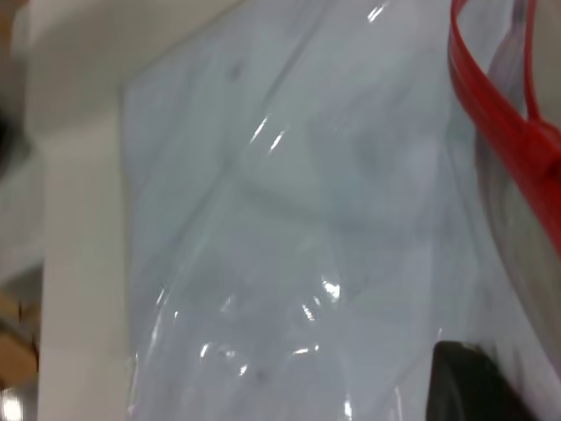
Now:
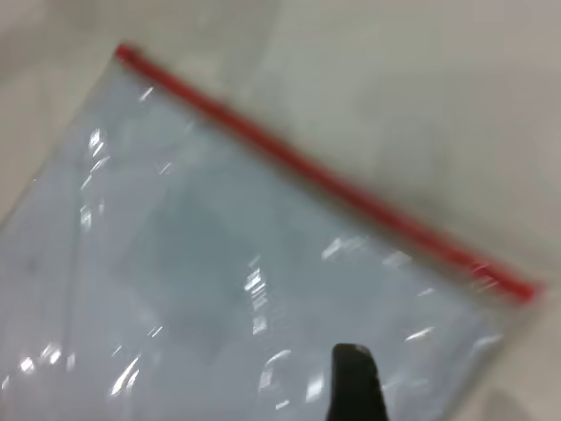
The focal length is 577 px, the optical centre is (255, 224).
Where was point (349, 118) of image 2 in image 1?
out of view
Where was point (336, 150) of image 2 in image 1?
out of view
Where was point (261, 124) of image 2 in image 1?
out of view
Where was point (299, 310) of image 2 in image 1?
out of view
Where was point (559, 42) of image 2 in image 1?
out of view
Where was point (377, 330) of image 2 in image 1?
out of view
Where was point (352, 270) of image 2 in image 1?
out of view
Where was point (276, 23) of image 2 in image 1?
out of view
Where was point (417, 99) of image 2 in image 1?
out of view
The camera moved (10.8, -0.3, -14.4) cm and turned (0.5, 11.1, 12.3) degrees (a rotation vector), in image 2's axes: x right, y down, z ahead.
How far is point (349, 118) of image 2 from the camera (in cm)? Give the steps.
Match in image 1: out of view, so can't triangulate
Estimated depth ≈ 30.7 cm
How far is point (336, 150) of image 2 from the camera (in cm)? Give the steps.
Match in image 1: out of view, so can't triangulate
Estimated depth ≈ 30.6 cm
